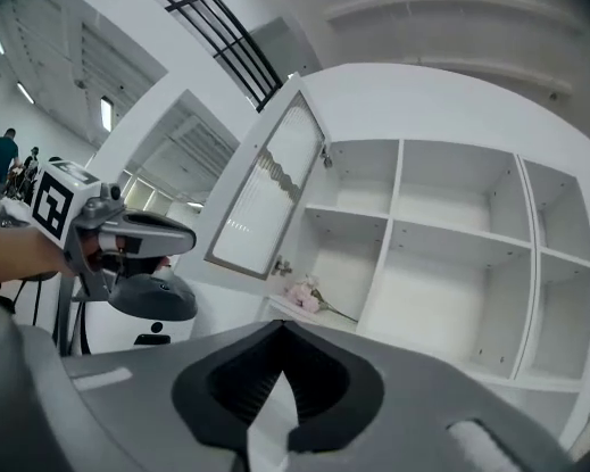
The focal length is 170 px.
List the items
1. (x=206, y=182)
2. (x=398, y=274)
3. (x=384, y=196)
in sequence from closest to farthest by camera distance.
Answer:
(x=398, y=274), (x=384, y=196), (x=206, y=182)

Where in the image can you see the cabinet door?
(262, 197)

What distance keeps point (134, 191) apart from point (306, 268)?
599.8 centimetres

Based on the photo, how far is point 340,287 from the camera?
627 mm

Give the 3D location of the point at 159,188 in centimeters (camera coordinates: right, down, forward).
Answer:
(-406.9, -148.8, 425.0)

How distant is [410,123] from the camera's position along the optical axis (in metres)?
0.727

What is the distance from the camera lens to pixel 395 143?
1.674 ft

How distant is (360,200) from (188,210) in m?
5.634

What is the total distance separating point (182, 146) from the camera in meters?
1.918

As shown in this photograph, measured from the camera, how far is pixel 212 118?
4.224 feet

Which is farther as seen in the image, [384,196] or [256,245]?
[384,196]

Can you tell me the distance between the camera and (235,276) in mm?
382

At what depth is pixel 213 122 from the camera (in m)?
1.336

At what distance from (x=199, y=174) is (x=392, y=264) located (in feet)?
10.473

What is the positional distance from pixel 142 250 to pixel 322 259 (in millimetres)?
629

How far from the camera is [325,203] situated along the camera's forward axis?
0.683m

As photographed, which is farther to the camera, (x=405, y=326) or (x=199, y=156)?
(x=199, y=156)

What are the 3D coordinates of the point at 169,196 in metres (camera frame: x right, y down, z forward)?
(-4.102, -1.350, 4.795)
